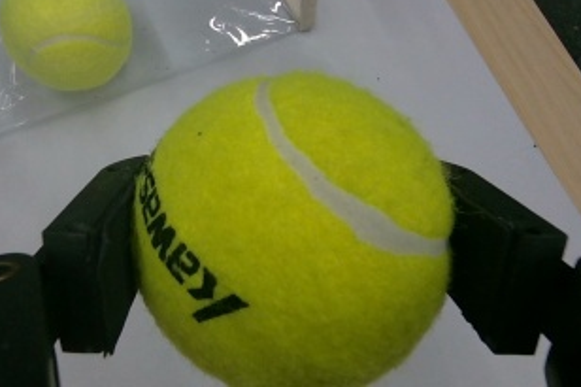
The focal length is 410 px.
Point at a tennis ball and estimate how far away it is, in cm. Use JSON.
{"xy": [295, 214], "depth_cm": 6.4}
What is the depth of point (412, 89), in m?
0.282
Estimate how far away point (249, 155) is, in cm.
6.8
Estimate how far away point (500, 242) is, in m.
0.070
